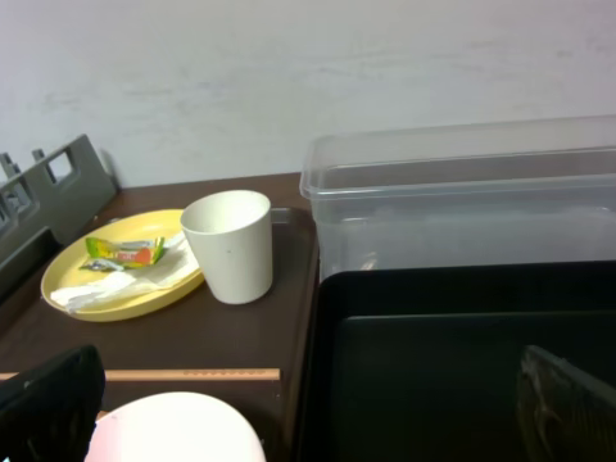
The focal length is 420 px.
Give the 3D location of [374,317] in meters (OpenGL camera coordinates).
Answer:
(0.054, -0.071, -0.341)

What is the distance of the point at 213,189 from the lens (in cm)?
60.3

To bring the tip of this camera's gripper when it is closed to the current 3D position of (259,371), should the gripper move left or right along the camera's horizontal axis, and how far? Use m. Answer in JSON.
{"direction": "left", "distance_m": 0.034}

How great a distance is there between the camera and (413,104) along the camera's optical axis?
55.9 cm

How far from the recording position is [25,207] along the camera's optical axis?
45.8cm

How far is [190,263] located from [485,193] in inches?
10.81

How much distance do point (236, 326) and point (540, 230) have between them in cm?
25.7

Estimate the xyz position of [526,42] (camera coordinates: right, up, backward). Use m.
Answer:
(0.270, 0.232, -0.512)

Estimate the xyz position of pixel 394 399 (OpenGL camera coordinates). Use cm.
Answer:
(5.7, -11.1, -27.3)

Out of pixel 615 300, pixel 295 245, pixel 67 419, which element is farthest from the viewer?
pixel 295 245

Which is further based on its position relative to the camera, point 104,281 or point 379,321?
point 104,281

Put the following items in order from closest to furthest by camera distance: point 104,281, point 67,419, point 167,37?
point 67,419 < point 104,281 < point 167,37

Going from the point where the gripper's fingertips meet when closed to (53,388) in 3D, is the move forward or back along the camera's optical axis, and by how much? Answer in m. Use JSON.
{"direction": "back", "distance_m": 0.017}

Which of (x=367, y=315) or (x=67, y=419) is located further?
(x=367, y=315)

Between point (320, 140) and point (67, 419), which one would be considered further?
point (320, 140)

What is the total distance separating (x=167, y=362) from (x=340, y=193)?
0.618 feet

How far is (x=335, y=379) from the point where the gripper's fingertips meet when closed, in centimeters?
21.1

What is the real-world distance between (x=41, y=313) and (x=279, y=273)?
0.755ft

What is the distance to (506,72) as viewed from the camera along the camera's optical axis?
531 mm

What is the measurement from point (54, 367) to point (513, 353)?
0.29 m

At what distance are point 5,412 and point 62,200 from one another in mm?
524

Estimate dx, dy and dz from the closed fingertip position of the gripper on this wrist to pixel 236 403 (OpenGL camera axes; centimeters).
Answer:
(-4.7, -8.4, -18.9)

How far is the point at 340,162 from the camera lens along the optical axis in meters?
0.43

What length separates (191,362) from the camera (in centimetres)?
32.1

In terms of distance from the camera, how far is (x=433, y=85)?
545 millimetres

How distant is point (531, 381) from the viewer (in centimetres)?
8.9

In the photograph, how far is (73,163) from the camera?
1.798 feet
